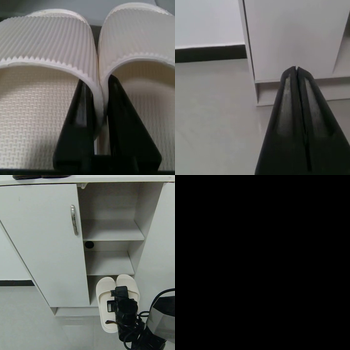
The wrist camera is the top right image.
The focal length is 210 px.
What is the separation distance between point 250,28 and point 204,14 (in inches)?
11.33

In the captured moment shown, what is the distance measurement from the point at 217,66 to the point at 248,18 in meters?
0.367

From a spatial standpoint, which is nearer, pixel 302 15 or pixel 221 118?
pixel 302 15

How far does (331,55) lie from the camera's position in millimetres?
488

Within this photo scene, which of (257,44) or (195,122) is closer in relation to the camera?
(257,44)

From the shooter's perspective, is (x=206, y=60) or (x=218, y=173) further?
(x=206, y=60)

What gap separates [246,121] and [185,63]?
1.074 feet

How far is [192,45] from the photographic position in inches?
28.03

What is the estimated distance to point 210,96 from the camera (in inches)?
26.39

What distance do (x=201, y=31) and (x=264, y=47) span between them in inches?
12.36

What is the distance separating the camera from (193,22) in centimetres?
65.2

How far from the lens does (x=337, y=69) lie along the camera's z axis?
0.553 metres

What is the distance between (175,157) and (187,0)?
0.438 m

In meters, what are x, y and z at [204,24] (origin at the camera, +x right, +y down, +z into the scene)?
(-0.182, -0.199, 0.658)

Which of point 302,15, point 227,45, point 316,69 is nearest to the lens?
point 302,15

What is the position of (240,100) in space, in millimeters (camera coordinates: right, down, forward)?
(-69, 41, 655)

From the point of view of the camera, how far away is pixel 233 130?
600 millimetres

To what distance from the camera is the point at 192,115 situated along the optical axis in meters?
0.637

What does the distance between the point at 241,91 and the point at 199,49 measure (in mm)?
208

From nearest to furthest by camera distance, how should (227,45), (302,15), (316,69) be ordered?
(302,15)
(316,69)
(227,45)

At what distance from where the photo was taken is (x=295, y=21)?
0.409 m

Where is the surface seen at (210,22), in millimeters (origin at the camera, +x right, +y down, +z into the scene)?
(-163, -206, 654)

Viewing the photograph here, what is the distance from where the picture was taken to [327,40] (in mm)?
451
